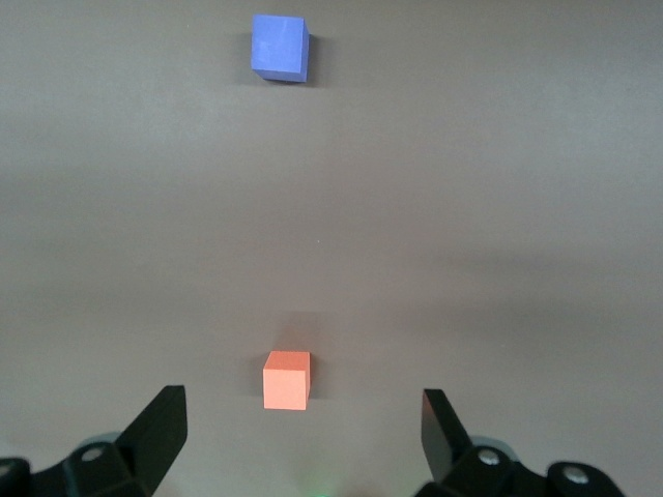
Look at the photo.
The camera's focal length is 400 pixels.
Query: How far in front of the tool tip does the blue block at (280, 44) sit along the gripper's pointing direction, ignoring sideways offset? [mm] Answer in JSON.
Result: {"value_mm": 338}
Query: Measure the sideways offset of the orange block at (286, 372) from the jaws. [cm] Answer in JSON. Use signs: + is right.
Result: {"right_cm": -5.4}
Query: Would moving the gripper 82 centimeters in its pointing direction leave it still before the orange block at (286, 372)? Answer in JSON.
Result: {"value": false}
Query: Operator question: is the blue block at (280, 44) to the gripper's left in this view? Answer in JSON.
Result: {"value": true}
